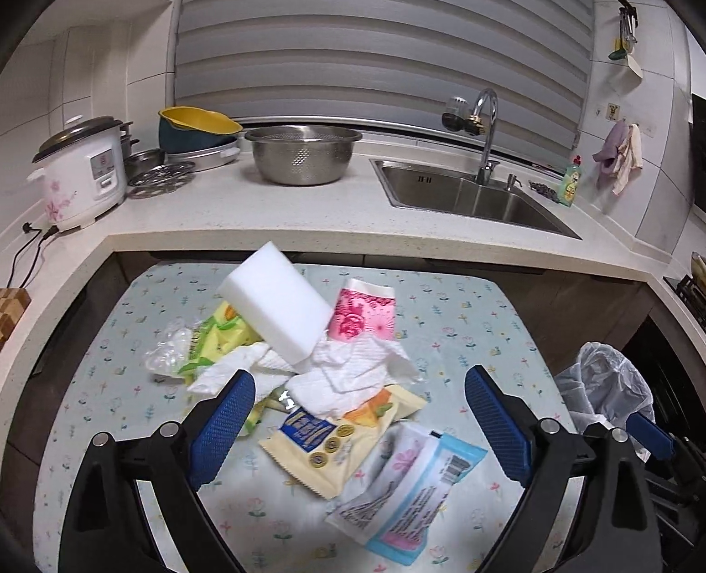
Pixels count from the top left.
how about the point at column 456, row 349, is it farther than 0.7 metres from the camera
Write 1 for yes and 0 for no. 0
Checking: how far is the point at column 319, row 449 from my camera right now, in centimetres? Around 20 centimetres.
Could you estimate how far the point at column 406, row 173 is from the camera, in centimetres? Depth: 86 centimetres.
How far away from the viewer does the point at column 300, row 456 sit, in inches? Around 8 inches.
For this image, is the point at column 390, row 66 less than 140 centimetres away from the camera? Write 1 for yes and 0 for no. 1
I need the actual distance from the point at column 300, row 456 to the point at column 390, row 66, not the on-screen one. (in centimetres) ~103 centimetres
